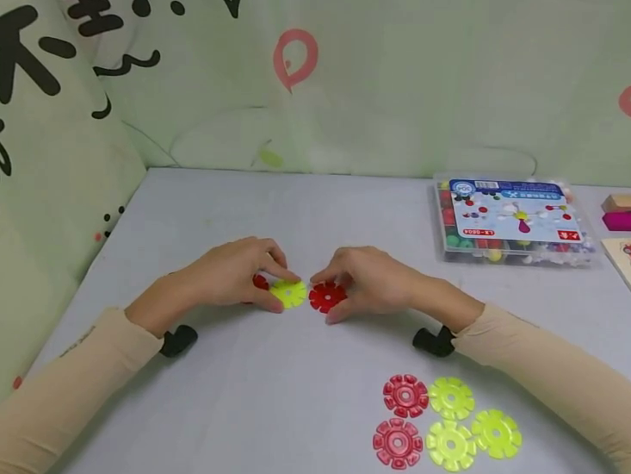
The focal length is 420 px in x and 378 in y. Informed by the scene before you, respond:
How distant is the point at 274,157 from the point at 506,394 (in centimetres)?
48.9

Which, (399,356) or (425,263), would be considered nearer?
(399,356)

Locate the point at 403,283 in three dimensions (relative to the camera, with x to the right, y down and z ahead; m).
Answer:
(0.094, 0.055, 0.447)

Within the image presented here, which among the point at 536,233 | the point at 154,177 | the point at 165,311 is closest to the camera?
the point at 165,311

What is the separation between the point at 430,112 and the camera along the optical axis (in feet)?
1.896

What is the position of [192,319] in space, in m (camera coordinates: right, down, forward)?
(-0.143, 0.106, 0.510)

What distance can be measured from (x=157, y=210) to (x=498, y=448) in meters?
0.561

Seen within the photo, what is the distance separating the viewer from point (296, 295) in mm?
552

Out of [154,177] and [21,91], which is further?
[154,177]

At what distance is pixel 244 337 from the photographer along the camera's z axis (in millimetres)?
505

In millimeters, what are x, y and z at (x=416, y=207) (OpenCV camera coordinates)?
(155, -51, 634)

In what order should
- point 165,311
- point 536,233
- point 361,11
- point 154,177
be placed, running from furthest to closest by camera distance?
point 154,177 > point 536,233 > point 361,11 > point 165,311

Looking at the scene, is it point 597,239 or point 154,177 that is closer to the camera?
point 597,239

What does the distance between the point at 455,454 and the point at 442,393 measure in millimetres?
63

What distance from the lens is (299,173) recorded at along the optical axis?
0.705m

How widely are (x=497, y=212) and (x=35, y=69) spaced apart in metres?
0.605

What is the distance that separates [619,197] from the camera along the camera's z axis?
0.614 m

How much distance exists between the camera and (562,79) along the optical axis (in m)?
0.521

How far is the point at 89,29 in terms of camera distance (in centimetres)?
54.4

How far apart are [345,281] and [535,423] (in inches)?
10.49

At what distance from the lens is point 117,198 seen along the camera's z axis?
653 mm

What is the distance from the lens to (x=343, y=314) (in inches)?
19.61

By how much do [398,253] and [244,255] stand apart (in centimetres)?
22.7
